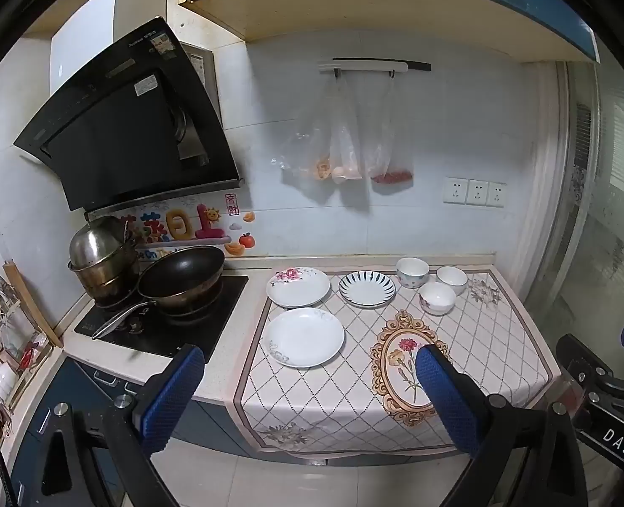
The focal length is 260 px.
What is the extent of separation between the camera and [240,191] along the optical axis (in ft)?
2.842

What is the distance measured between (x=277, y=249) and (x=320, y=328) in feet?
1.281

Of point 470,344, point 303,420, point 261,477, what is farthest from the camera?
point 261,477

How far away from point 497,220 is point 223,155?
3.290ft

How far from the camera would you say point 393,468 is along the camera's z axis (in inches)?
34.47

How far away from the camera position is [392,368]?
569 millimetres

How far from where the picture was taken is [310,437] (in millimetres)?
558

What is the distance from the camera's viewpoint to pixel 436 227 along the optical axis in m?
0.871

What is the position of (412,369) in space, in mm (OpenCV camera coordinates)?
(251, 282, 559)

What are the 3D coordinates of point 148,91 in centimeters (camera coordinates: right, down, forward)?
(-40.8, -41.8, 46.0)

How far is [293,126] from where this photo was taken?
0.687 m

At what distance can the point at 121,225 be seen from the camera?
80.6 centimetres

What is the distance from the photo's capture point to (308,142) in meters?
0.695

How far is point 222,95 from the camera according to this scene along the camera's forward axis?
687 millimetres

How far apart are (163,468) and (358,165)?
165.7 cm

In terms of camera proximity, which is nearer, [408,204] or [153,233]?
[408,204]

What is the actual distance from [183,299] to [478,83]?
114.3cm

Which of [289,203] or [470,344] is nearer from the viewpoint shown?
[470,344]

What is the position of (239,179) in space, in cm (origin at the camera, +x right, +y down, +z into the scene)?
(-22.2, -23.1, 76.1)

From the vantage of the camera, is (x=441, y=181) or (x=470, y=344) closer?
(x=470, y=344)

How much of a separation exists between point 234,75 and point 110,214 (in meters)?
0.820

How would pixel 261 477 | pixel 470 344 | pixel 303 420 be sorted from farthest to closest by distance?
pixel 261 477 → pixel 470 344 → pixel 303 420

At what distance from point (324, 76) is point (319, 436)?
3.302 feet
